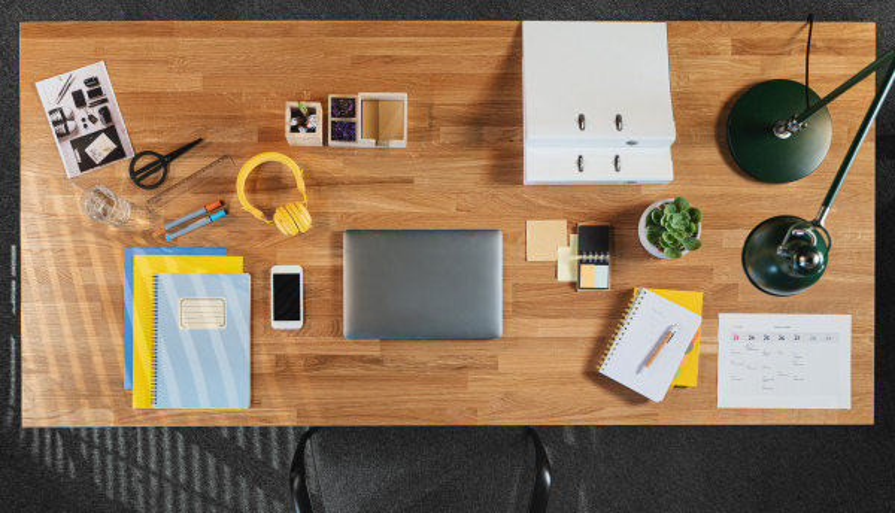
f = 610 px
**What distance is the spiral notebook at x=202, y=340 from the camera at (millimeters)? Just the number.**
1351

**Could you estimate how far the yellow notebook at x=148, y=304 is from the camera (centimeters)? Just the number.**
136

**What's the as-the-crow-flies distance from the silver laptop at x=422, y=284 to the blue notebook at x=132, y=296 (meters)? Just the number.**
0.65

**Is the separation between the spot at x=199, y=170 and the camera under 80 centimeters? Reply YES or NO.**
NO.

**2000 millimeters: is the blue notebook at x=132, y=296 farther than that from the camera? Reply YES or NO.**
NO.

